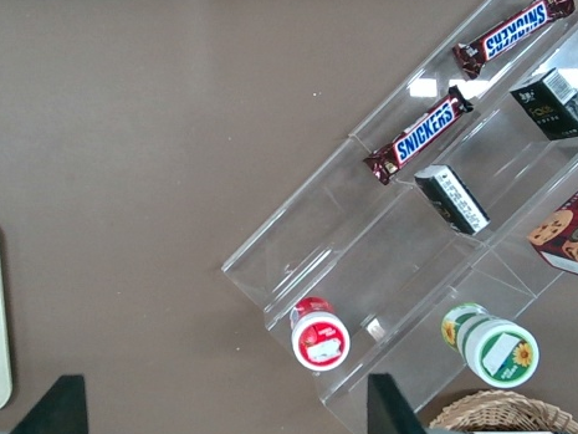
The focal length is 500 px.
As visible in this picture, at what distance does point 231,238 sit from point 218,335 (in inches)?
4.87

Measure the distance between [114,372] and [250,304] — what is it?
0.19 meters

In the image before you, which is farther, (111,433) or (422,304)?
(111,433)

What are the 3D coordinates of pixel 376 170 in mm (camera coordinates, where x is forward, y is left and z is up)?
(555, -97, 51)

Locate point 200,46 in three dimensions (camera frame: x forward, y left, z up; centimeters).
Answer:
(58.6, 10.6, 20.5)

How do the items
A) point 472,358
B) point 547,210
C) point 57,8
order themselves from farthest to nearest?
1. point 57,8
2. point 547,210
3. point 472,358

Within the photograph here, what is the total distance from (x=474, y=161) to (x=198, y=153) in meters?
0.34

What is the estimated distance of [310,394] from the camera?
0.63 meters

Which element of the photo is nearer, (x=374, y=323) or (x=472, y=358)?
(x=472, y=358)

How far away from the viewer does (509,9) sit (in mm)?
608

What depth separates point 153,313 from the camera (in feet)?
2.00

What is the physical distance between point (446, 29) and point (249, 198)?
0.32 m

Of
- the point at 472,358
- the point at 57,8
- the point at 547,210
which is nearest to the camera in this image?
the point at 472,358

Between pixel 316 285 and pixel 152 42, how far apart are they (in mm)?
355

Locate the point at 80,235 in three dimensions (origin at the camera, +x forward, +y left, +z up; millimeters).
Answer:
(594, 257, -23)

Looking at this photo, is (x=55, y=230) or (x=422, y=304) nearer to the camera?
(x=422, y=304)

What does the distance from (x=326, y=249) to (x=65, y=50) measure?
0.40m

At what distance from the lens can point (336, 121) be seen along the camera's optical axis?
1.993ft

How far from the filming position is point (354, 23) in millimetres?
599

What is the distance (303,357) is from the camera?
0.43 m

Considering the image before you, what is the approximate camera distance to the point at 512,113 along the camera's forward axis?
0.60 metres

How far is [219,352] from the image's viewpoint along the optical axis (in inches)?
24.36

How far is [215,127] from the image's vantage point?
0.60 metres
